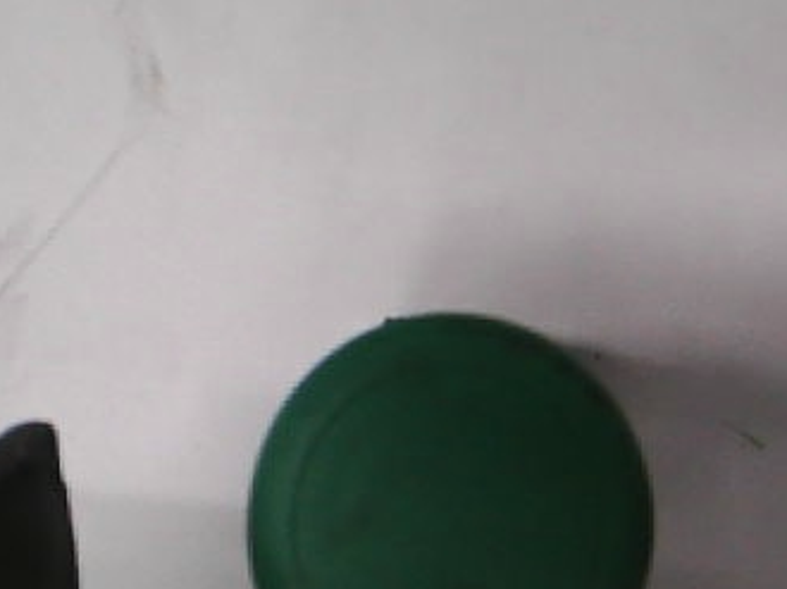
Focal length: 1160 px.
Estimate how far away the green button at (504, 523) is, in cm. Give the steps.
True size ≈ 3.6 cm
Opposite edges: (249, 523), (649, 523)
Apparent size = 649 − 249 = 400 px
Distance = focal length × true size ÷ apparent size = 1160 × 3.6 ÷ 400 = 10.4 cm
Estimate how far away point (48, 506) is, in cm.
10.9
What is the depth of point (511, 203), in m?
0.18
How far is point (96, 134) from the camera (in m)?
0.19
